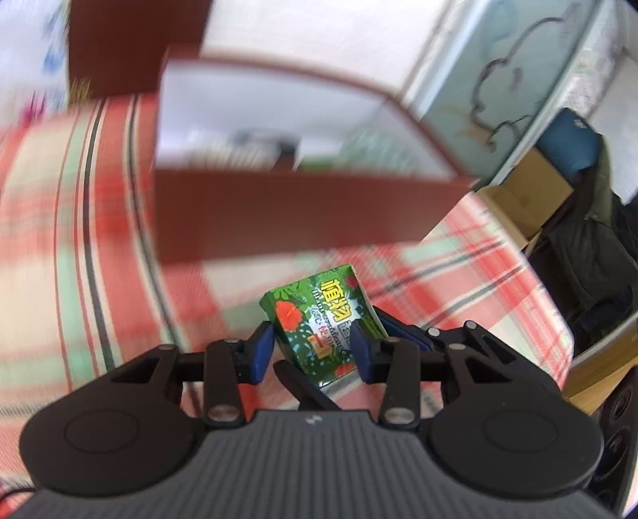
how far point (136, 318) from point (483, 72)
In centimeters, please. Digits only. 96.7
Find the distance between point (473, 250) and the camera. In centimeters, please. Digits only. 36.1
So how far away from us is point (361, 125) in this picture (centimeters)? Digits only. 37.8
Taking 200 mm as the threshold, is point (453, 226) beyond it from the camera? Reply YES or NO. YES.
